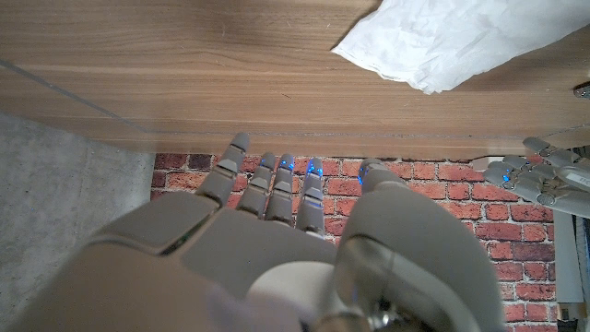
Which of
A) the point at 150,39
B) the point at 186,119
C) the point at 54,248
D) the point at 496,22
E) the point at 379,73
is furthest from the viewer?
the point at 54,248

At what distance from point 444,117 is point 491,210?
2.072ft

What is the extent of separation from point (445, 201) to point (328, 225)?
464 mm

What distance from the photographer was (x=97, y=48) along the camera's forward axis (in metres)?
0.239

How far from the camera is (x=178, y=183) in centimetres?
76.2

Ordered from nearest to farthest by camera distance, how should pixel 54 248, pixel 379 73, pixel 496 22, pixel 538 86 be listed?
pixel 496 22, pixel 379 73, pixel 538 86, pixel 54 248

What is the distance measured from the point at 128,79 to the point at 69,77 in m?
0.086

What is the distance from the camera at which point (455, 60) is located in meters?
0.248

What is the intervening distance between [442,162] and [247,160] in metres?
0.760

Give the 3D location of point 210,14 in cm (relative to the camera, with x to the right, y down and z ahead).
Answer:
(-8.3, -13.9, 19.4)

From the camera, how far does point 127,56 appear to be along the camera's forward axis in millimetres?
252

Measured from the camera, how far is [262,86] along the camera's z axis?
313 millimetres

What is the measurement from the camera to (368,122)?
0.445 m

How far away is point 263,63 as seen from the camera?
261 millimetres

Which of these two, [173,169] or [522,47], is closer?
[522,47]

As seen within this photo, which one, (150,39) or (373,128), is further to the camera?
(373,128)

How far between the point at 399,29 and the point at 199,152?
0.715 meters

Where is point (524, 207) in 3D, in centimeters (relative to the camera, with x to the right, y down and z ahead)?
(88.3, 12.2, 80.2)

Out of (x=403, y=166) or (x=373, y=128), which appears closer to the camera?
(x=373, y=128)

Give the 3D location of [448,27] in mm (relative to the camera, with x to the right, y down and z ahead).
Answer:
(148, -133, 202)

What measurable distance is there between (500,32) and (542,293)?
1.057 m

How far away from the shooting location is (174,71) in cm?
28.1

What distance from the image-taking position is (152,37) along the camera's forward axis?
0.222 meters
